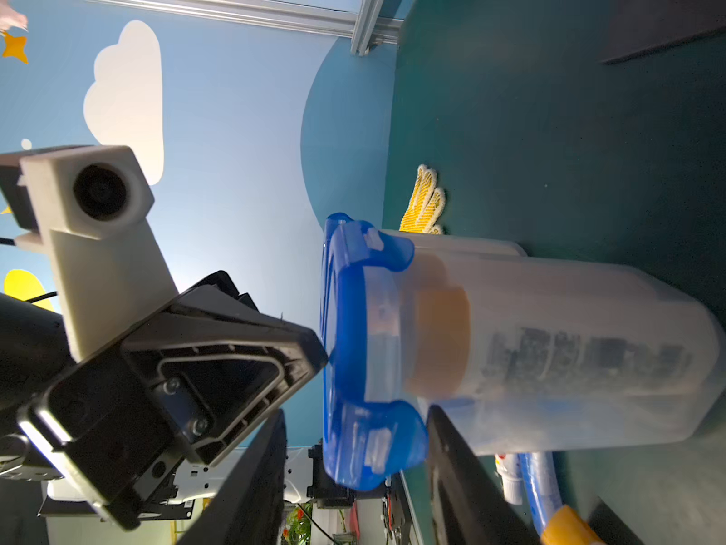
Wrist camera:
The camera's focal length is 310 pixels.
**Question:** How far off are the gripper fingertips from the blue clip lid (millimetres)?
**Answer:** 8 millimetres

